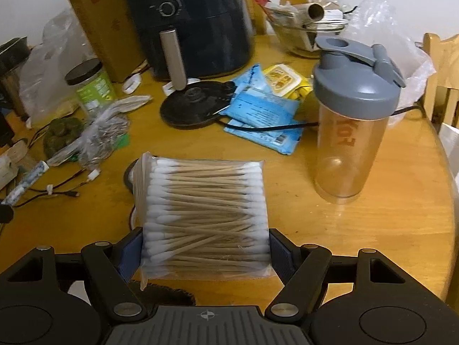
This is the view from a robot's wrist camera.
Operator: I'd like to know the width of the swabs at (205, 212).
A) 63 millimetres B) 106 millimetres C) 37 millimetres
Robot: A
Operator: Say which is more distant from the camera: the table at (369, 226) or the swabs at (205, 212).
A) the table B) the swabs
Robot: A
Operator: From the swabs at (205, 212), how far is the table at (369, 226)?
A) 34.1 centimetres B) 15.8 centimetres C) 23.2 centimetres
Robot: C
